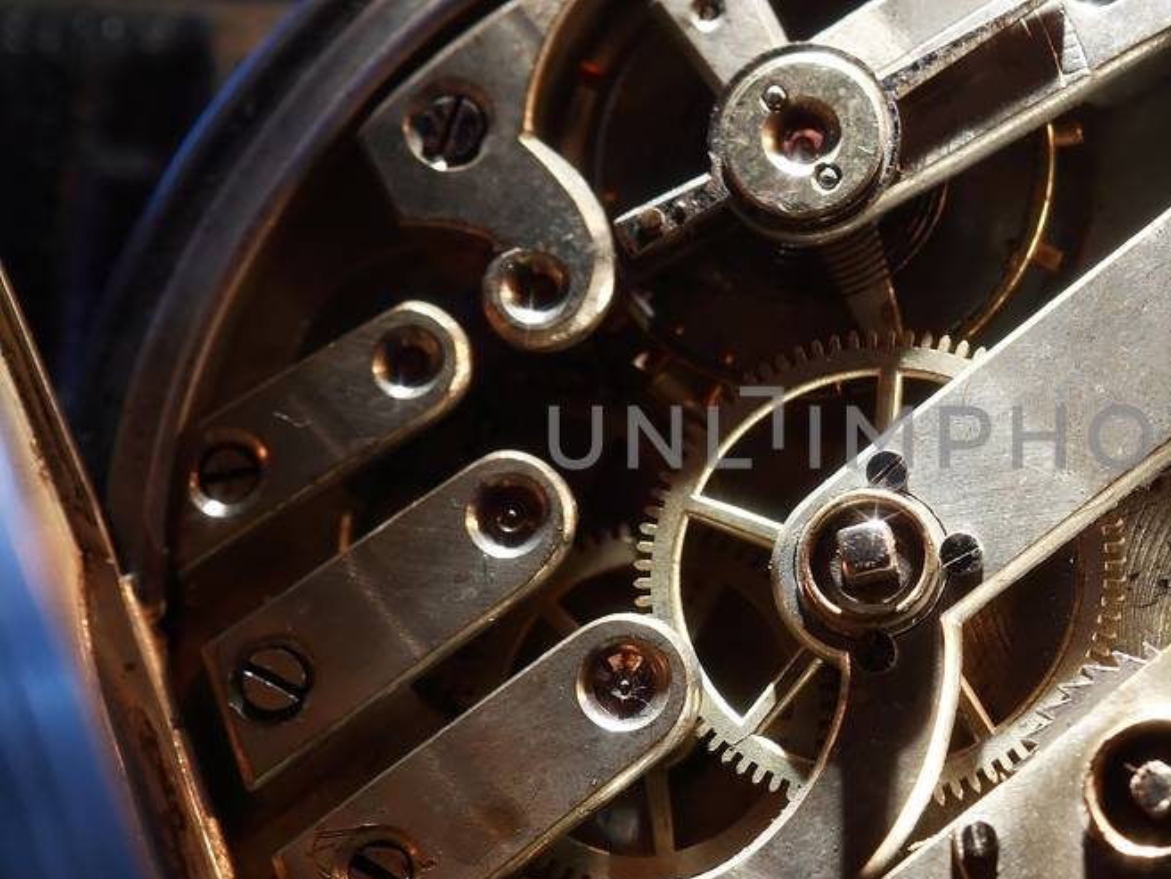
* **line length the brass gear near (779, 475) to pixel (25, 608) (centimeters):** 3
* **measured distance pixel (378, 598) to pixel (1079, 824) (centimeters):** 2
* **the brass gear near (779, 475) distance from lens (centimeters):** 13
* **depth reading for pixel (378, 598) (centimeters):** 13
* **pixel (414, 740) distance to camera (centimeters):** 13
